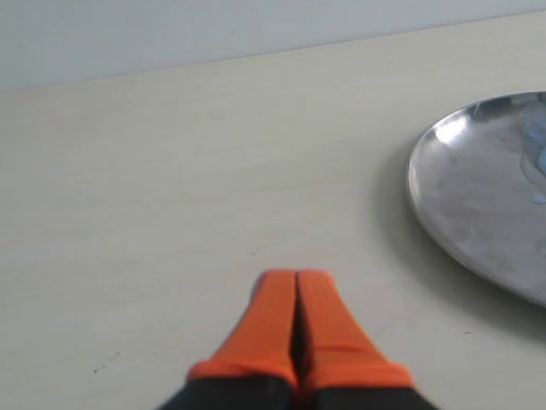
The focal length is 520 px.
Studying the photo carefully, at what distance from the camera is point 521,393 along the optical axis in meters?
0.276

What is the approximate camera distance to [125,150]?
1.700 ft

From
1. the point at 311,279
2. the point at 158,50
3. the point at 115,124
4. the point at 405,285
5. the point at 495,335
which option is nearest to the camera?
the point at 311,279

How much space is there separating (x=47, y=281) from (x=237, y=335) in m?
0.343

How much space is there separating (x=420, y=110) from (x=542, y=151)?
120 millimetres

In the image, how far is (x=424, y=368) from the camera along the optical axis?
29.5cm

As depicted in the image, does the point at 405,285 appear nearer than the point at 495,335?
No

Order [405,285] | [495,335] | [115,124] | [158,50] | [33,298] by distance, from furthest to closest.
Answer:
[158,50] → [115,124] → [33,298] → [405,285] → [495,335]

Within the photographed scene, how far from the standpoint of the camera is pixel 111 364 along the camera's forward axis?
1.079 ft

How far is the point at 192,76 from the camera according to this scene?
2.071 ft

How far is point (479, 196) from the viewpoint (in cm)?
39.0

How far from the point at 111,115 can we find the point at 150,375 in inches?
13.54

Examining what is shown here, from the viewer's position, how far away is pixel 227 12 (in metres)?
0.618

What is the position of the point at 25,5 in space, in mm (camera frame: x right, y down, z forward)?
(-280, -225, 600)

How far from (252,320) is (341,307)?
0.055 ft

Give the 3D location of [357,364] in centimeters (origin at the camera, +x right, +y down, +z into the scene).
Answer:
(1.3, 2.4, 8.1)

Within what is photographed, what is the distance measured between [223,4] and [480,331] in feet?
1.540

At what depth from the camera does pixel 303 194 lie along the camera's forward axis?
1.399 feet

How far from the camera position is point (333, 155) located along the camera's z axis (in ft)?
1.519

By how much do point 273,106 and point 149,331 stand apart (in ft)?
0.930

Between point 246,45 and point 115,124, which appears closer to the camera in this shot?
point 115,124

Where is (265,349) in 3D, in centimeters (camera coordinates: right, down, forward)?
(-0.1, 2.2, 8.4)

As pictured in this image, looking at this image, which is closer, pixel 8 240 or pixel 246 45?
pixel 8 240
